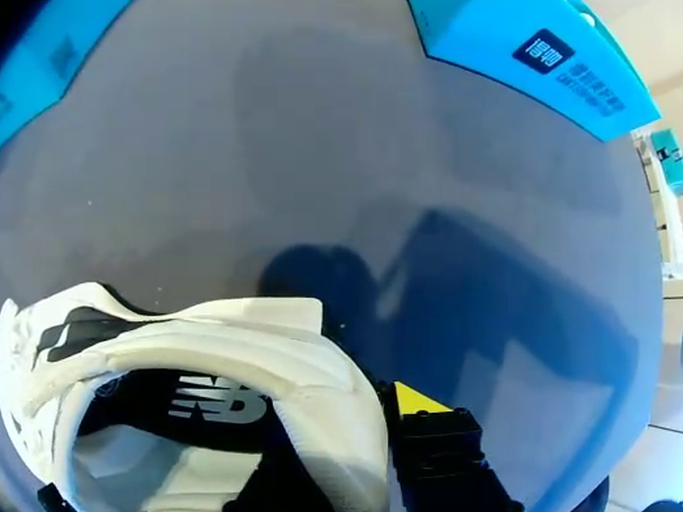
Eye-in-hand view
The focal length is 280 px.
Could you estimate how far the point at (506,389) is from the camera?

17.9 cm

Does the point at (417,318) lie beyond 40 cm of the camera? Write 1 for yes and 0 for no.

0

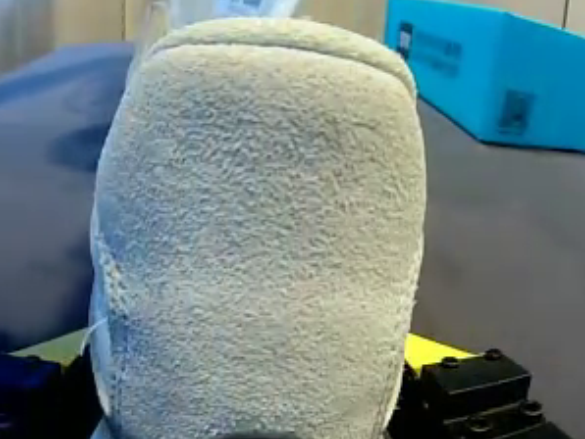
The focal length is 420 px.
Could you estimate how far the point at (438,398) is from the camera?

7.9 cm

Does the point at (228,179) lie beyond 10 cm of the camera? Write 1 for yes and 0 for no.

0

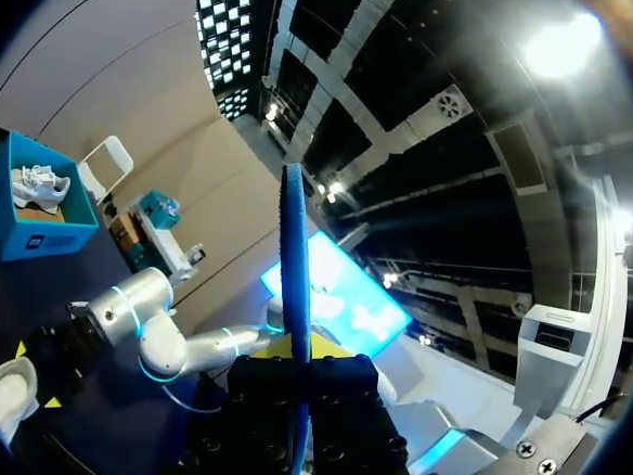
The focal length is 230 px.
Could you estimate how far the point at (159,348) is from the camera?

29.2 cm

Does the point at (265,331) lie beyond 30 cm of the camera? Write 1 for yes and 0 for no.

1

